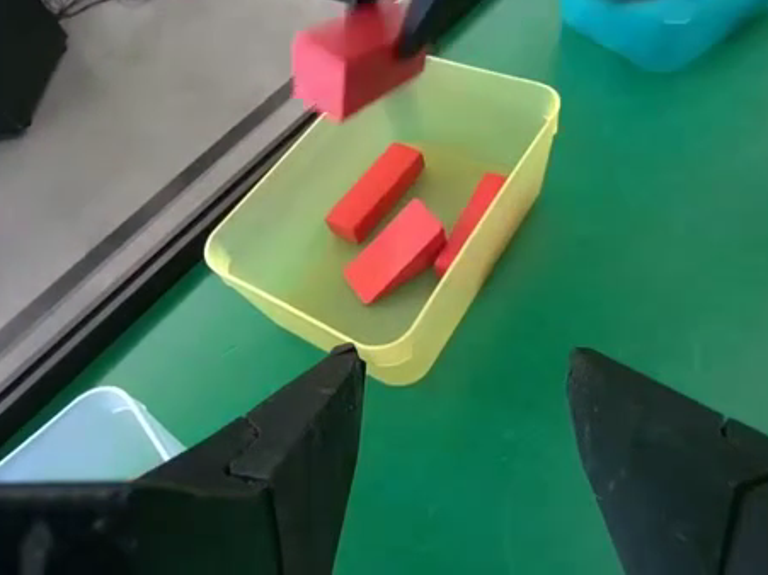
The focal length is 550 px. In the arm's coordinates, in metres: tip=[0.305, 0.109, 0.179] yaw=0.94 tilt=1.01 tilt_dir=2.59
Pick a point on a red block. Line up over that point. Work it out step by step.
Red block: at (399, 254)
Going straight down, the gripper lands at: (487, 551)
Error right in the picture ≈ -0.039 m
Error up in the picture ≈ 0.154 m
Picture right, in the arm's axes = (cos(yaw), sin(yaw)) = (cos(0.94), sin(0.94)) = (0.590, 0.808)
Picture up, in the arm's axes = (-sin(yaw), cos(yaw)) = (-0.808, 0.590)
Move = error right · picture right + error up · picture up = -0.039 · (0.590, 0.808) + 0.154 · (-0.808, 0.590) = (-0.147, 0.059) m
New position = tip + move = (0.305, 0.109) + (-0.147, 0.059) = (0.158, 0.168) m
Distance to move = √((-0.147)² + 0.059²) = 0.158 m
Lined up already (within 0.02 m)? 0.158 ≥ 0.02, so no
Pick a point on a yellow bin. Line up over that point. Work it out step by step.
Yellow bin: at (474, 114)
Going straight down, the gripper lands at: (487, 551)
Error right in the picture ≈ 0.011 m (measured in the arm's xy plane; from this camera angle, the point appears left of the landing spot)
Error up in the picture ≈ 0.241 m
Picture right, in the arm's axes = (cos(yaw), sin(yaw)) = (cos(0.94), sin(0.94)) = (0.590, 0.808)
Picture up, in the arm's axes = (-sin(yaw), cos(yaw)) = (-0.808, 0.590)
Move = error right · picture right + error up · picture up = 0.011 · (0.590, 0.808) + 0.241 · (-0.808, 0.590) = (-0.188, 0.151) m
New position = tip + move = (0.305, 0.109) + (-0.188, 0.151) = (0.117, 0.260) m
Distance to move = √((-0.188)² + 0.151²) = 0.241 m
Lined up already (within 0.02 m)? 0.241 ≥ 0.02, so no
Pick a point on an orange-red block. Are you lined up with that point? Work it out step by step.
Orange-red block: at (349, 70)
Going straight down, the gripper lands at: (487, 551)
Error right in the picture ≈ -0.040 m
Error up in the picture ≈ 0.147 m
Picture right, in the arm's axes = (cos(yaw), sin(yaw)) = (cos(0.94), sin(0.94)) = (0.590, 0.808)
Picture up, in the arm's axes = (-sin(yaw), cos(yaw)) = (-0.808, 0.590)
Move = error right · picture right + error up · picture up = -0.040 · (0.590, 0.808) + 0.147 · (-0.808, 0.590) = (-0.142, 0.054) m
New position = tip + move = (0.305, 0.109) + (-0.142, 0.054) = (0.163, 0.163) m
Distance to move = √((-0.142)² + 0.054²) = 0.152 m
Lined up (within 0.02 m)? 0.152 ≥ 0.02, so no
